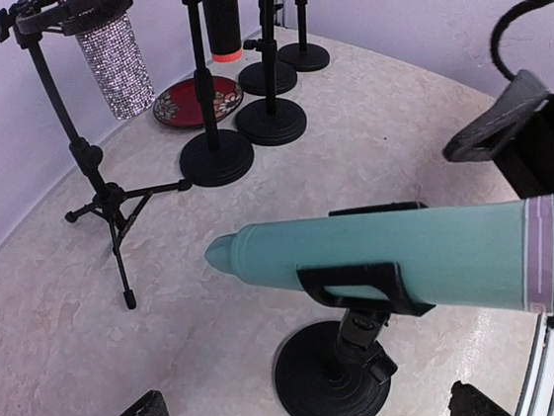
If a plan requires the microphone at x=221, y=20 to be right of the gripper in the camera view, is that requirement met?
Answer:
No.
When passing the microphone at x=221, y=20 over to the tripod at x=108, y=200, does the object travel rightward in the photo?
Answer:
No.
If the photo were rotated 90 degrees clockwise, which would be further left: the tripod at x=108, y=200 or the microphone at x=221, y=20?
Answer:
The tripod.
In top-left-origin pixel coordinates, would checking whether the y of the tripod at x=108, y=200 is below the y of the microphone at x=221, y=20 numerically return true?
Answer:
No.
